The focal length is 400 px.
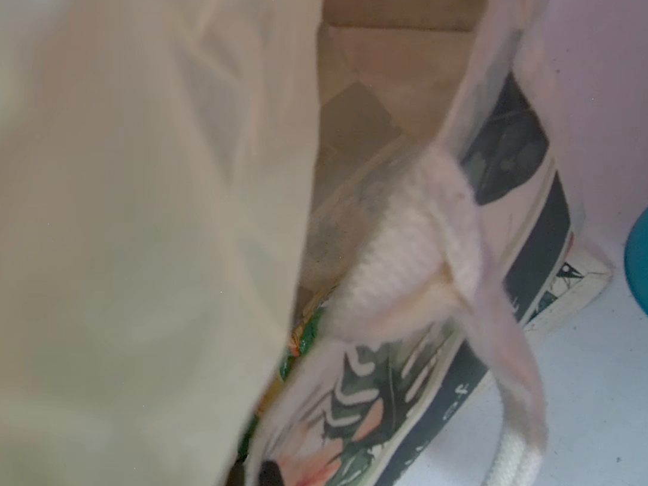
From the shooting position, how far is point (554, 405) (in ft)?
0.872

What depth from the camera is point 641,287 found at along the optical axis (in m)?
0.176

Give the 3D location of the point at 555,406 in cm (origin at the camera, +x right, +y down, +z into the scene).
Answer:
(13.4, 9.2, 26.6)

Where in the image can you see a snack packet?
[297, 345]

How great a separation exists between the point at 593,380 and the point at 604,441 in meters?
0.030

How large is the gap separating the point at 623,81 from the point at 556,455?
0.763ft

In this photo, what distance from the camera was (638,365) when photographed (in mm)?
256

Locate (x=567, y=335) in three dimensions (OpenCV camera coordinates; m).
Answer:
(0.145, 0.054, 0.275)

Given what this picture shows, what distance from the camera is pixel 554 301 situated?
0.282m

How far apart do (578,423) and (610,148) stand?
0.166m

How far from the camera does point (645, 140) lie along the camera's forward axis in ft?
0.965

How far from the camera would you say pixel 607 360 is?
26.3 centimetres

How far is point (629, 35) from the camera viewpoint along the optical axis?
32.2 centimetres

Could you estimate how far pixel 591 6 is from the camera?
1.123ft
